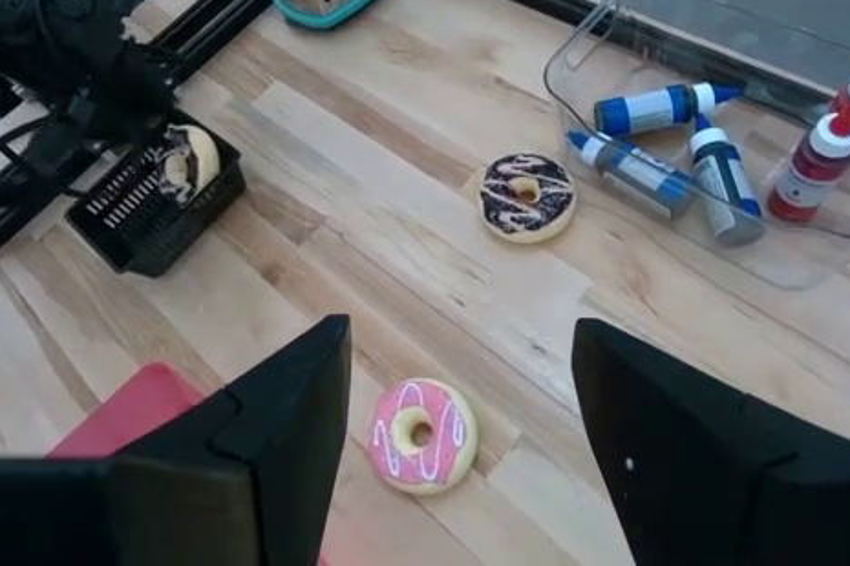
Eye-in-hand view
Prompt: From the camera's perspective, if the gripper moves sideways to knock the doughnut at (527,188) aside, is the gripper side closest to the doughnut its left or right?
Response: right

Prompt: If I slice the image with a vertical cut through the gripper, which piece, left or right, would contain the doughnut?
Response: right

